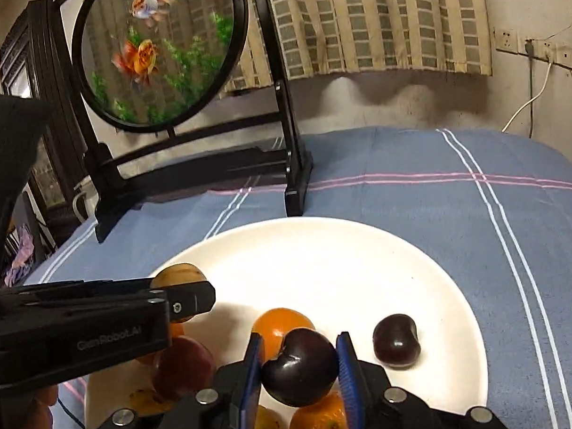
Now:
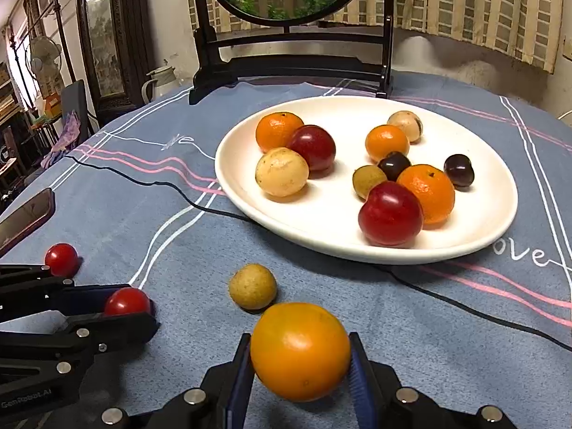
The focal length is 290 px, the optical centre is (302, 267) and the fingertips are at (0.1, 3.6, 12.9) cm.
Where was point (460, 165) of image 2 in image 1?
[397, 341]
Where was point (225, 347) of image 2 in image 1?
out of view
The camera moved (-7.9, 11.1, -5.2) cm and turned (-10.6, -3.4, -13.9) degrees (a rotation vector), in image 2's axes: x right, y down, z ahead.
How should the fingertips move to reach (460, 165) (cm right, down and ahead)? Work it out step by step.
Same point in image 1: (397, 341)
Lens distortion: too large to triangulate
Depth ≈ 20.6 cm
Right of the camera ≈ 13.2 cm
Down from the camera ≈ -8.5 cm
Offset = (right, down, depth) − fingertips = (13.2, -8.5, 20.6) − (0.1, 3.6, 12.9) = (13.1, -12.1, 7.7) cm
Between the fingers? no
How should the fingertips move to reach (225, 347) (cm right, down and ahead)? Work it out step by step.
Same point in image 1: out of view, so can't triangulate
Depth ≈ 15.0 cm
Right of the camera ≈ -4.2 cm
Down from the camera ≈ 4.4 cm
Offset = (right, down, depth) − fingertips = (-4.2, 4.4, 15.0) − (0.1, 3.6, 12.9) = (-4.3, 0.8, 2.1) cm
Between the fingers? no
